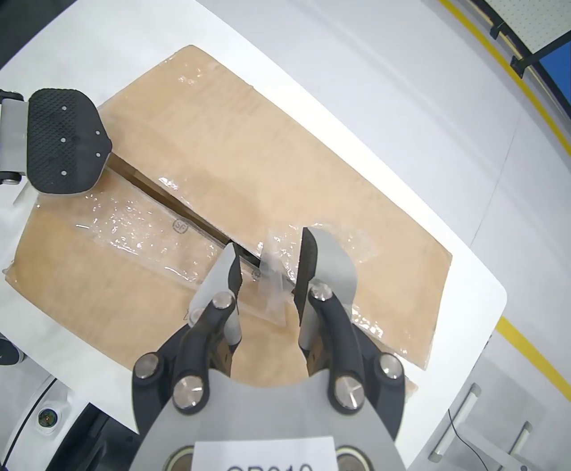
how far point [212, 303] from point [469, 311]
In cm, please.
around 53.8 centimetres

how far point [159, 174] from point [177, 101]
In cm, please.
around 6.3 centimetres

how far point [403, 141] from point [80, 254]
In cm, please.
around 136.6 centimetres

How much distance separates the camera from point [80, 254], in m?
around 0.149 metres

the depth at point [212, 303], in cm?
around 8.4 centimetres

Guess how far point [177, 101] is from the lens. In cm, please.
around 16.3 centimetres

